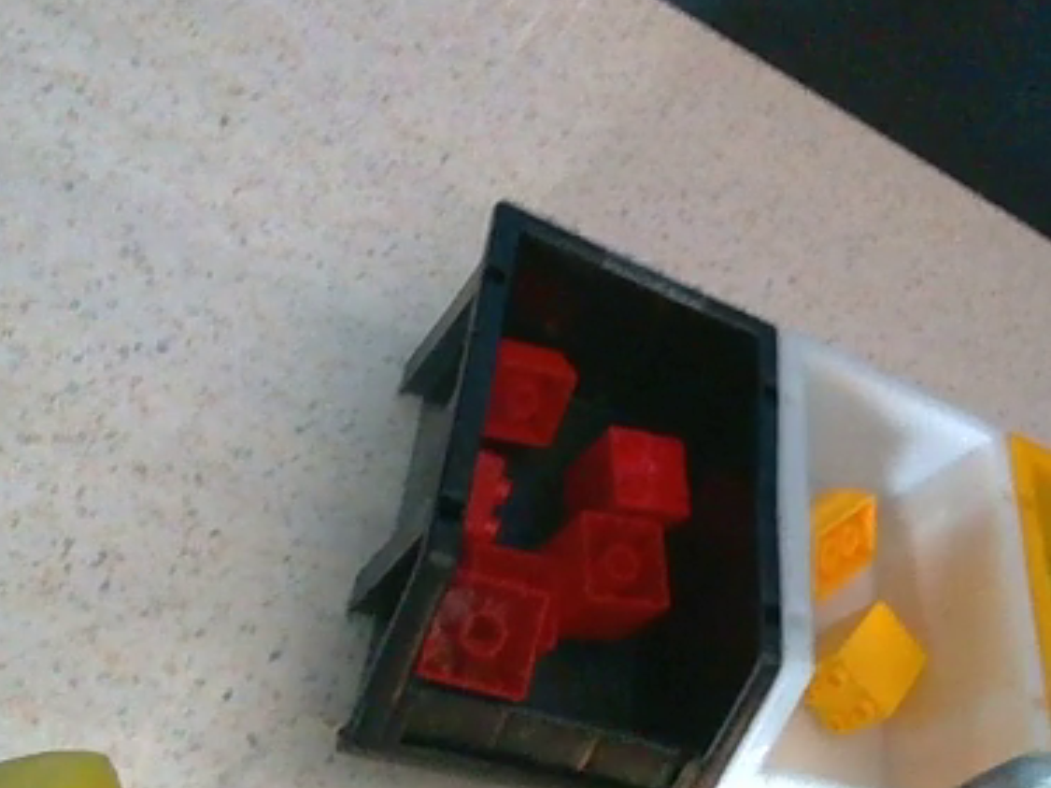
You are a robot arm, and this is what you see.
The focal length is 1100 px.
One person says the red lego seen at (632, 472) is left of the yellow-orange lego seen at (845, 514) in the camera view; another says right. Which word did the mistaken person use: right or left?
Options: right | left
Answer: right
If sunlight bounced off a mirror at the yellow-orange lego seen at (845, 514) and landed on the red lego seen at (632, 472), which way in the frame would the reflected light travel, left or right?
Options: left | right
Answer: left
